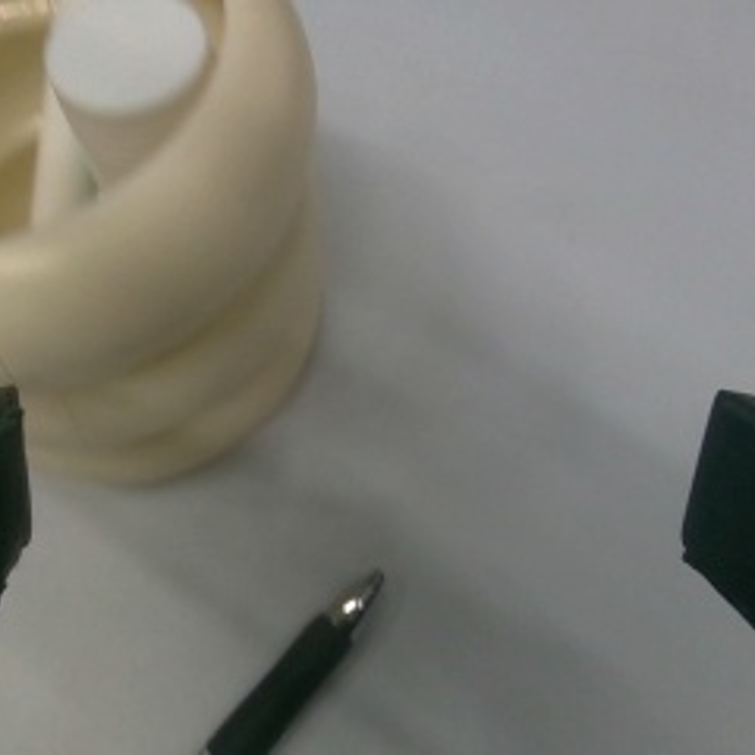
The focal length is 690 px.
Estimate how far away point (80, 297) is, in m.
0.10
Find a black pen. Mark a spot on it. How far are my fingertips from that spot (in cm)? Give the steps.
Where the fingertips would meet: pixel (339, 417), depth: about 11.2 cm
Black pen: pixel (297, 668), depth: about 15.6 cm
Ahead = object depth - fingertip depth = 15.6 - 11.2 = 4.4 cm
Right of the fingertips: about -0.6 cm
Down from the fingertips: about 6.0 cm
Straight-line distance = sqrt(ahead^2 + right^2 + down^2) = sqrt(4.4^2 + (-0.6)^2 + 6.0^2) = 7.5 cm
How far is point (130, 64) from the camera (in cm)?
10.3
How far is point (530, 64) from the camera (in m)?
0.22
